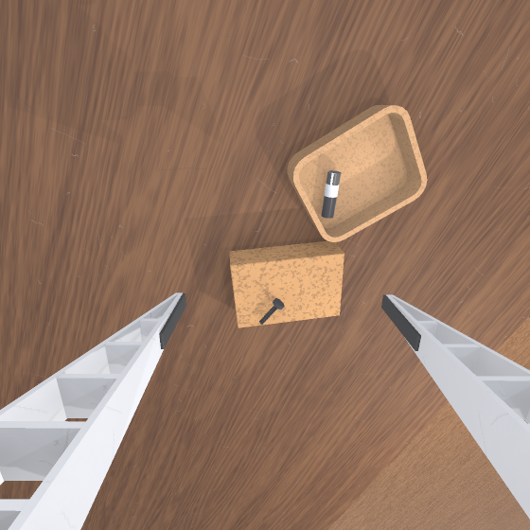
The approach depth from the fingertips to pixel 103,216 is about 8.3 inches.
The tray located at 364,169 sits 10.3 inches from the gripper's fingertips.
Distance from the claw tips to the bolt located at 276,305 is estimated at 8.8 inches.
In the left-right direction, the battery located at 330,194 is displaced from the claw by 2.5 inches right.
Aiming the tool tip at pixel 82,69 without moving forward requires 6.6 inches left and 5.1 inches up.
